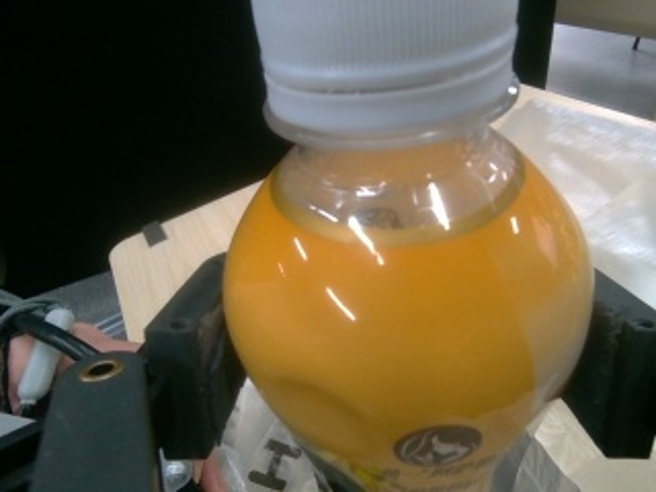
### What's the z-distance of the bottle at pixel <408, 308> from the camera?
~5.8 centimetres

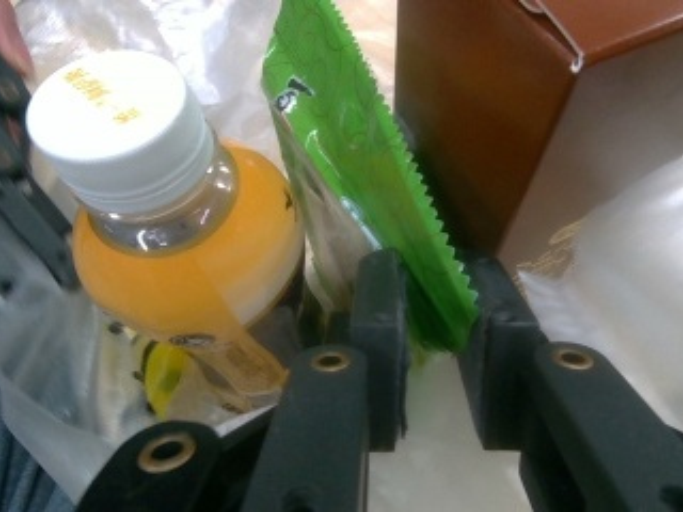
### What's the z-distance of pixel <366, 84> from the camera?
~8.7 centimetres

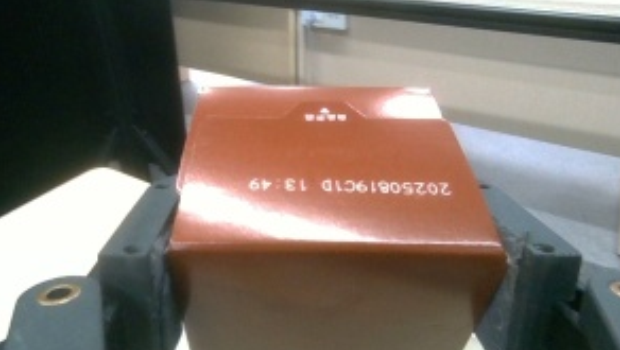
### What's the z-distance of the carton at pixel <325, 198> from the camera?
~8.1 centimetres

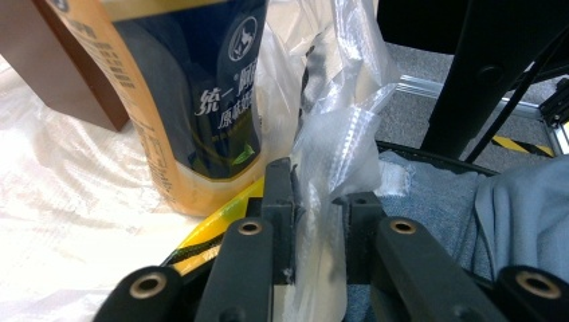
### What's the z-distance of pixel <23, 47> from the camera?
~13.4 centimetres

